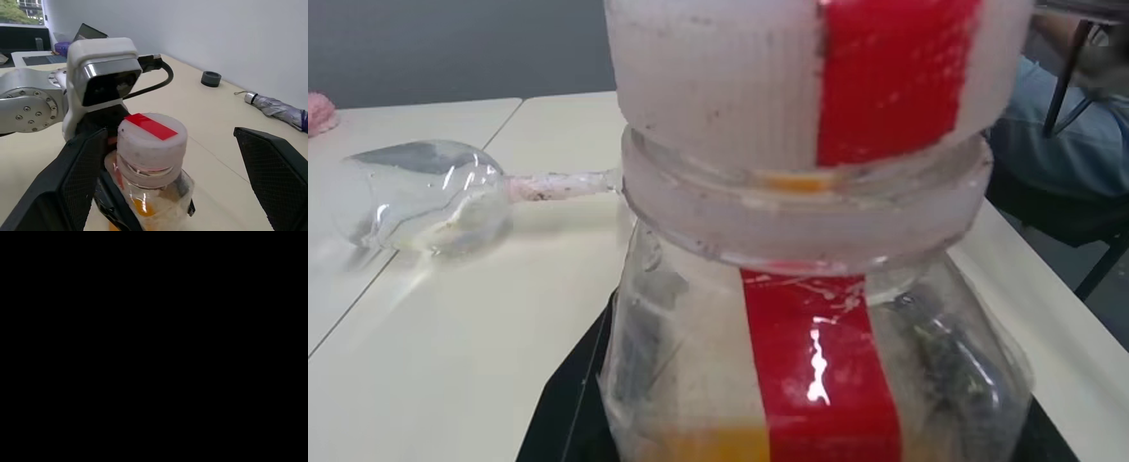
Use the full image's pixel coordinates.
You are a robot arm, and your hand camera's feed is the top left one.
closer to camera (the white-and-red cap at pixel (151, 133) vs pixel (14, 101)) ... the white-and-red cap at pixel (151, 133)
larger camera distance pixel (67, 165) or pixel (9, 130) ... pixel (9, 130)
pixel (258, 108) depth from viewpoint ... 0.556 meters
nearer to lens (pixel (33, 71) / pixel (142, 175)) ... pixel (142, 175)
sensor-to-pixel (74, 209) distance ... 0.063 meters
